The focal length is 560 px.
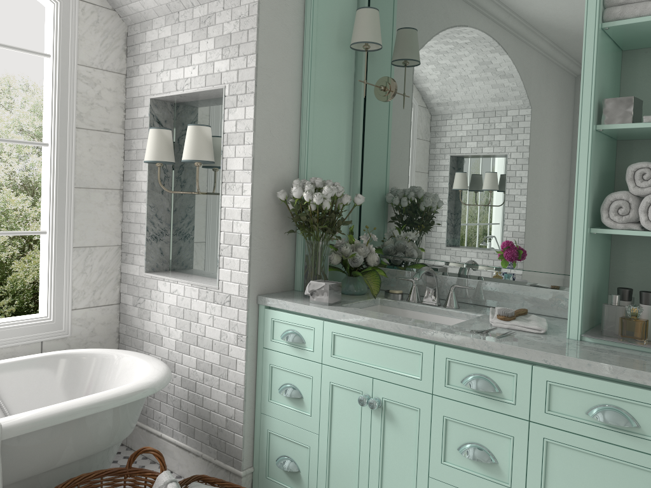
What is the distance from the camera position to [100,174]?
11.7 feet

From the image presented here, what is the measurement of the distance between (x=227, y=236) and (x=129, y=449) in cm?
169

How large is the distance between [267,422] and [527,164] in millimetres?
1890

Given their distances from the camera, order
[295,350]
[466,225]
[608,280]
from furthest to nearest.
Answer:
[466,225] → [295,350] → [608,280]

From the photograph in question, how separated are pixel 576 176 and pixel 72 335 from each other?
298cm

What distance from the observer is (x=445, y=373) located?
7.62 ft

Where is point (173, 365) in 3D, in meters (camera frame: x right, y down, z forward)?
(-0.90, 0.87, 3.35)

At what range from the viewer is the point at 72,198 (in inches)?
135

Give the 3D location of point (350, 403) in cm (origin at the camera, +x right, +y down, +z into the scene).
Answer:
(12, 86, 263)

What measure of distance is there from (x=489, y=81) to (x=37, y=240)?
7433mm

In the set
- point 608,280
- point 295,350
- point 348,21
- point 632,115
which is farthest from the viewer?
point 348,21

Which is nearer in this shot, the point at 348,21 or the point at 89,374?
the point at 89,374

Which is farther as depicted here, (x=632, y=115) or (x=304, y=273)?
(x=304, y=273)

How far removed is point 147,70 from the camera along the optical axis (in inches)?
138

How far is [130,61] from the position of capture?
3634mm

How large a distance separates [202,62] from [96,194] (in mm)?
1109

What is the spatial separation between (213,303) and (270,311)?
1.24ft

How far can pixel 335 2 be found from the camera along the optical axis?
3.29 m

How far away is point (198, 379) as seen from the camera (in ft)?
10.5

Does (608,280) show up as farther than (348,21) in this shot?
No

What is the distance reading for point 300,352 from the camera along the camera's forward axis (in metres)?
2.82

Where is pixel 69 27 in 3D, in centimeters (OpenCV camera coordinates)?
(-153, -115, 336)

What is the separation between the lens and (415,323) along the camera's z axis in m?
2.46
